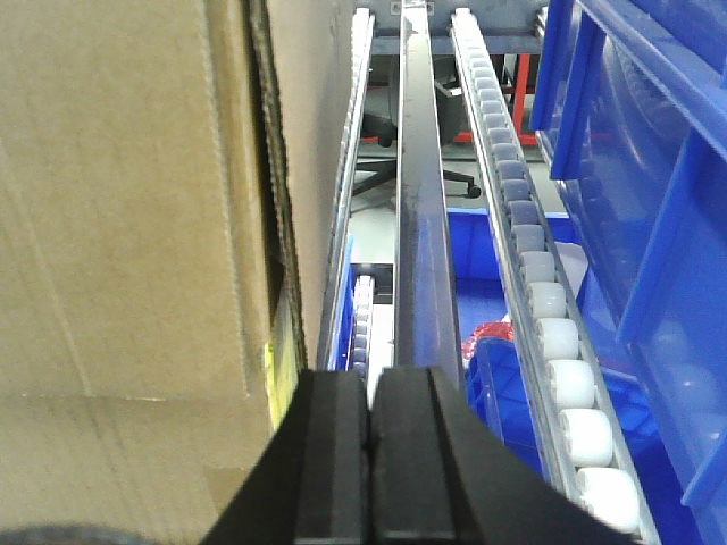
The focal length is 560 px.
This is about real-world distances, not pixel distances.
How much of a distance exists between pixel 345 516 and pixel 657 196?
0.981 feet

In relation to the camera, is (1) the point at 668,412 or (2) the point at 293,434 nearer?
(2) the point at 293,434

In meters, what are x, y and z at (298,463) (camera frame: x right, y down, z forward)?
(-0.009, 0.030, 0.081)

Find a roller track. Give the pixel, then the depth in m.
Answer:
[545, 307], 0.404 m

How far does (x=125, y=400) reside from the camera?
8.18 inches

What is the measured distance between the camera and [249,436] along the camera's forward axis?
0.720 ft

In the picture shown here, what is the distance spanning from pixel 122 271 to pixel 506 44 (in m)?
0.872

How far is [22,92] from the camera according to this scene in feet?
0.511

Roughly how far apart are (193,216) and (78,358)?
6.8 centimetres

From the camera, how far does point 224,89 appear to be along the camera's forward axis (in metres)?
0.163

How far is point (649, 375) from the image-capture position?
0.305m

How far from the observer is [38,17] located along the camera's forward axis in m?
0.146

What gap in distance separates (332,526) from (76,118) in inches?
5.40

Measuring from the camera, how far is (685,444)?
27.1cm

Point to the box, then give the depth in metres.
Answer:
(125, 204), 0.170 metres

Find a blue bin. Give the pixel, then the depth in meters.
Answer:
[659, 227], 0.277 meters

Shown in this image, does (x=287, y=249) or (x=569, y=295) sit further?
(x=569, y=295)

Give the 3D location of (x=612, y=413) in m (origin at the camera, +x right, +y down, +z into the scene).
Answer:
(0.142, 0.092, 0.329)

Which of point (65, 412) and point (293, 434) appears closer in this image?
point (293, 434)

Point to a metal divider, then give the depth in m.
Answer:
[423, 204], 0.410 m

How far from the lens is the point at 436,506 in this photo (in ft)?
0.242
